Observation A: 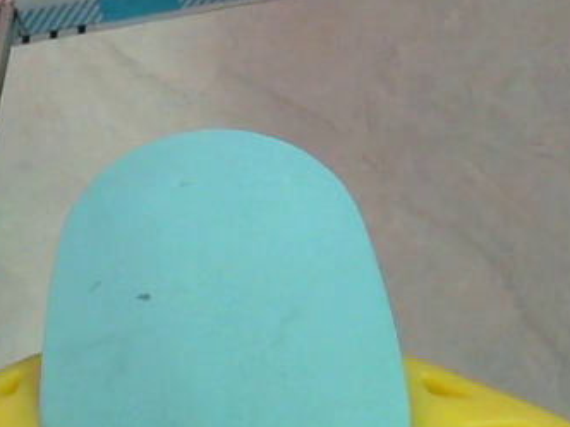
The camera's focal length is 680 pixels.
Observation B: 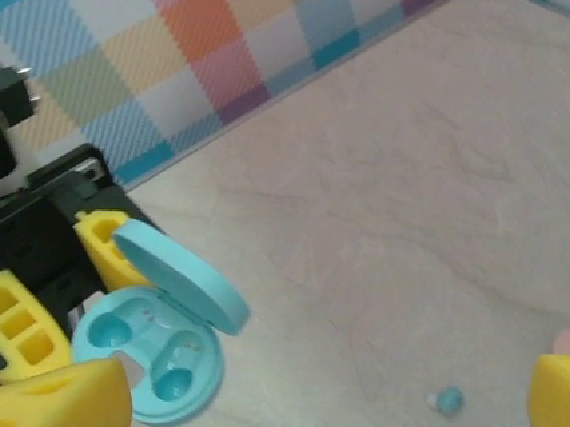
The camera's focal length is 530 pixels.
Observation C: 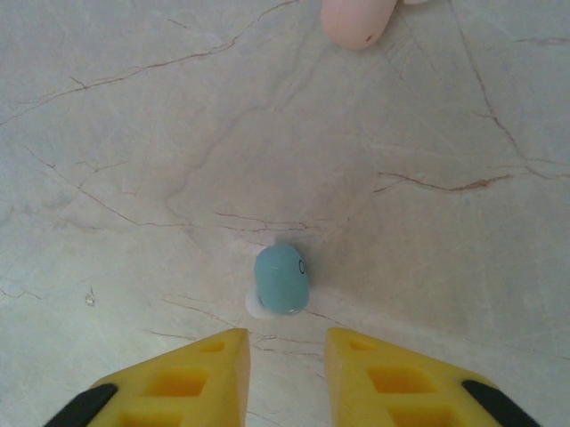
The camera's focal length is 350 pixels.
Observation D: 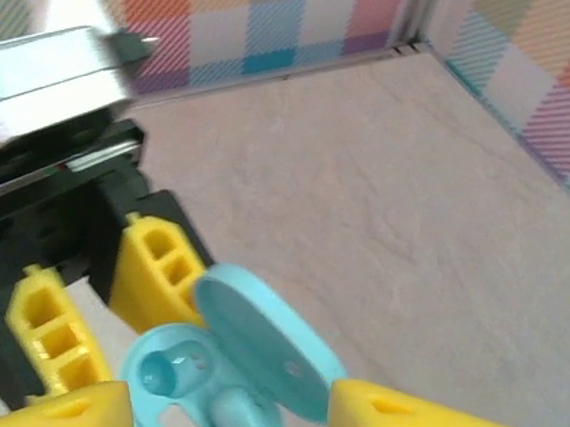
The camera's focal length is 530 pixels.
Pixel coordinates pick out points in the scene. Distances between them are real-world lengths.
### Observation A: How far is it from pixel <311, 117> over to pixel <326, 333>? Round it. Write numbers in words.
Forty-seven centimetres

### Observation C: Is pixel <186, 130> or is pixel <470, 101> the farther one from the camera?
Pixel <186, 130>

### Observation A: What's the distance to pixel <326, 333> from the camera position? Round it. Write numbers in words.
Seven centimetres

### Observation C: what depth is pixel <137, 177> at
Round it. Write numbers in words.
Twelve centimetres

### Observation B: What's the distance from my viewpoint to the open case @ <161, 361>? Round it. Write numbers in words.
Nineteen centimetres

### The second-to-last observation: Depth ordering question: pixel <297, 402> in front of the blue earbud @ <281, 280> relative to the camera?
No

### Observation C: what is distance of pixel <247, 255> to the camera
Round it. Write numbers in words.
Twelve centimetres

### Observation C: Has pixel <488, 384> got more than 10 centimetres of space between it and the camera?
No

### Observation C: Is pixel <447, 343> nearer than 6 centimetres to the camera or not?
No

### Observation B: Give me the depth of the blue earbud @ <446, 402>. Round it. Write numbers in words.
Forty-one centimetres

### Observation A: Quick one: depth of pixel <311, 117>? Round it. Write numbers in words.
Fifty-four centimetres

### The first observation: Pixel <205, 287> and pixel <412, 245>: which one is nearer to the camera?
Pixel <205, 287>

